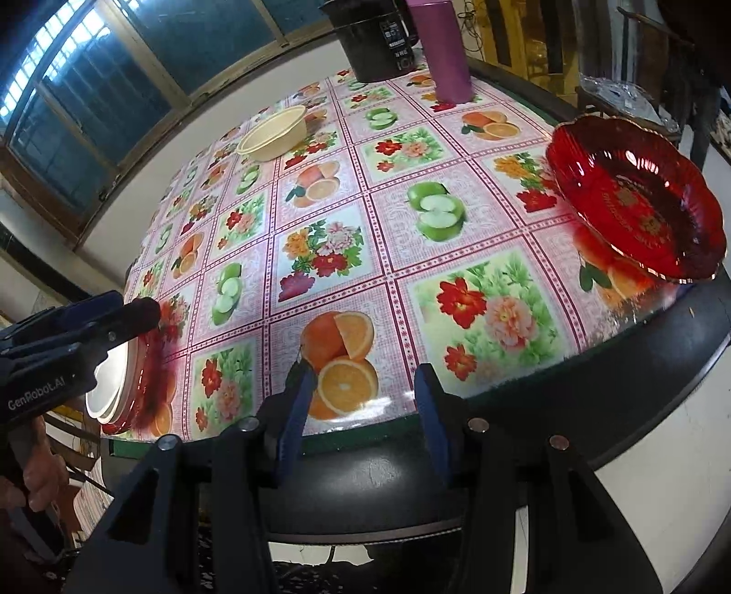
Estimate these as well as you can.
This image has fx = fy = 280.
I'm trying to tell which is farther from the camera, pixel column 233, row 239 or pixel column 366, row 248.
Answer: Pixel column 233, row 239.
How far is pixel column 428, row 261 from me, looking through this camera? A rough figure will do.
Answer: ~226 millimetres.
Find the distance between pixel column 199, row 289 and the camera. A rough figure will do.
Answer: ~334 millimetres.
Pixel column 365, row 402 — depth? A rough figure will do.
Answer: ~191 millimetres.
Give me the range from the camera to pixel column 308, row 254. A rough figure will do.
Answer: ~283 millimetres.
